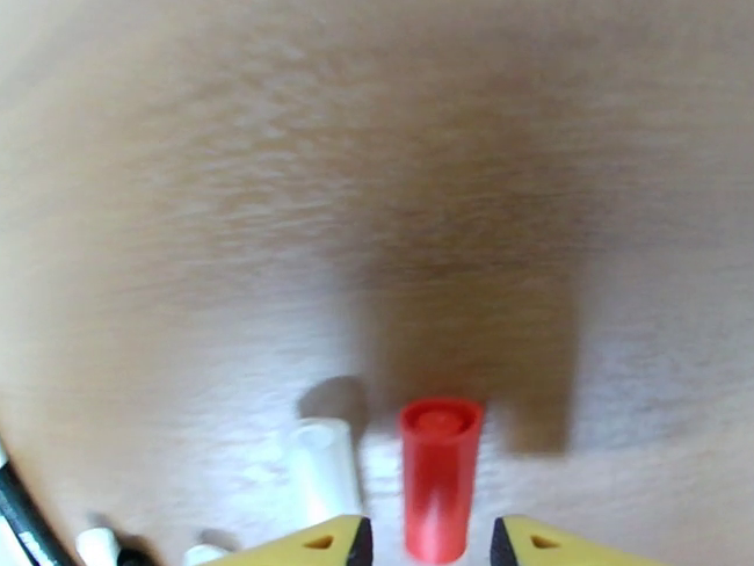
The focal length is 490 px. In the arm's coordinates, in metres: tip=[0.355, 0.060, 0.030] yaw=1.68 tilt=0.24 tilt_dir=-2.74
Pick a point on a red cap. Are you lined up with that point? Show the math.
Red cap: pixel (441, 428)
Spot straight below the gripper: (456, 506)
Gap right in the image ≈ -0.003 m
Gap up in the image ≈ 0.018 m
Image right, in the arm's axes = (cos(yaw), sin(yaw)) = (cos(1.68), sin(1.68)) = (-0.109, 0.994)
Image up, in the arm's axes = (-sin(yaw), cos(yaw)) = (-0.994, -0.109)
Move = gap right · image right + gap up · image up = -0.003 · (-0.109, 0.994) + 0.018 · (-0.994, -0.109) = (-0.018, -0.005) m
Goal = tip + move = (0.355, 0.060) + (-0.018, -0.005) = (0.337, 0.055) m
Distance to move = √((-0.018)² + (-0.005)²) = 0.019 m
Lined up (within 0.02 m)? 0.019 < 0.02, so yes
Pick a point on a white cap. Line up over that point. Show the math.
White cap: pixel (318, 450)
Spot straight below the gripper: (456, 506)
Gap right in the image ≈ -0.030 m
Gap up in the image ≈ 0.010 m
Image right, in the arm's axes = (cos(yaw), sin(yaw)) = (cos(1.68), sin(1.68)) = (-0.109, 0.994)
Image up, in the arm's axes = (-sin(yaw), cos(yaw)) = (-0.994, -0.109)
Move = gap right · image right + gap up · image up = -0.030 · (-0.109, 0.994) + 0.010 · (-0.994, -0.109) = (-0.007, -0.031) m
Goal = tip + move = (0.355, 0.060) + (-0.007, -0.031) = (0.348, 0.029) m
Distance to move = √((-0.007)² + (-0.031)²) = 0.032 m
Already lined up (within 0.02 m)? 0.032 ≥ 0.02, so no
